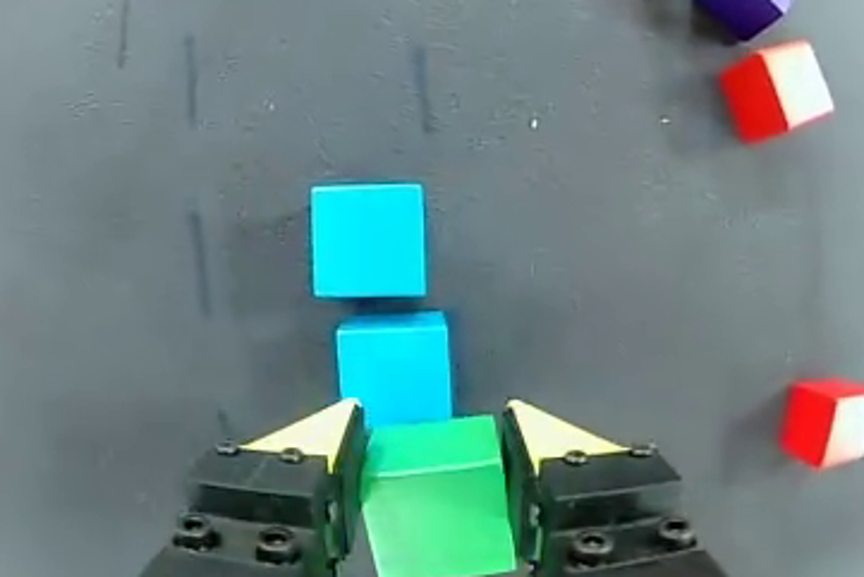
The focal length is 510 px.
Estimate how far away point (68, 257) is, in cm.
15.8
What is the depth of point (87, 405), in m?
0.154
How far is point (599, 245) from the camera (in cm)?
16.5
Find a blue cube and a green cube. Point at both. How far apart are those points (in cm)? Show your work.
Blue cube: pixel (369, 228), depth ≈ 13.4 cm
Green cube: pixel (434, 475), depth ≈ 8.9 cm
Offset in the image plane ≈ 5.0 cm
Depth offset = 13.4 − 8.9 = 4.5 cm
Straight-line distance = √(offset in the image plane² + depth offset²) = √(5.0² + 4.5²) = 6.7 cm
